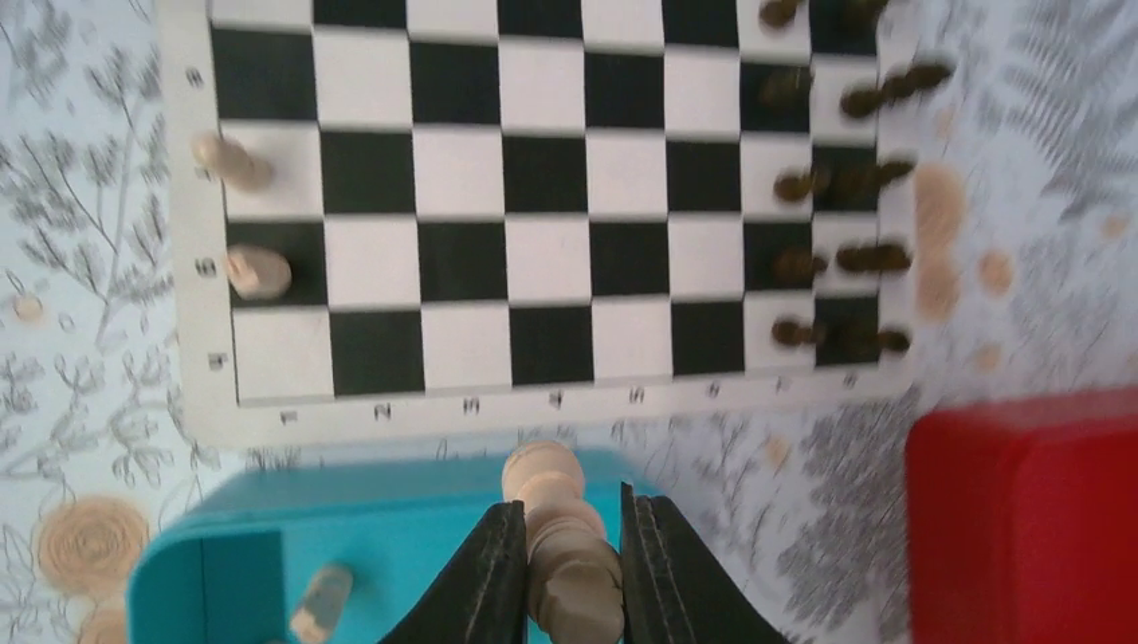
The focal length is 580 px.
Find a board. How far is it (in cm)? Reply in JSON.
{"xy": [524, 218], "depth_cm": 25.1}
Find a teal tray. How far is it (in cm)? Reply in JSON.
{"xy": [211, 566], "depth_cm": 23.2}
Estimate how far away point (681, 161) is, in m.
0.264
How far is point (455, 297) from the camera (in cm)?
24.7
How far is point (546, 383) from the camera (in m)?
0.256
